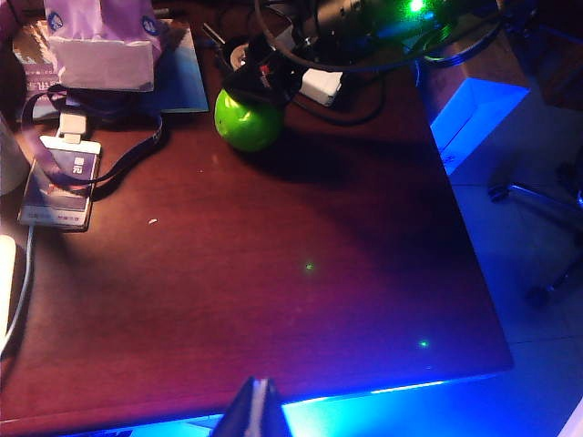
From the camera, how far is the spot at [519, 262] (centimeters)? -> Depth: 147.1 cm.
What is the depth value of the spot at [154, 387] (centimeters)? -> Roughly 36.6 cm from the viewpoint.
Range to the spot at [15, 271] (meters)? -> The spot at [15, 271] sits about 0.377 m away.
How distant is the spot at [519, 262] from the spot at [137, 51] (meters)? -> Looks like 1.443 m.
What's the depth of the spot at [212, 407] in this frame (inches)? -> About 14.6 in from the camera.
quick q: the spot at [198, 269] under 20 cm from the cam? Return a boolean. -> false
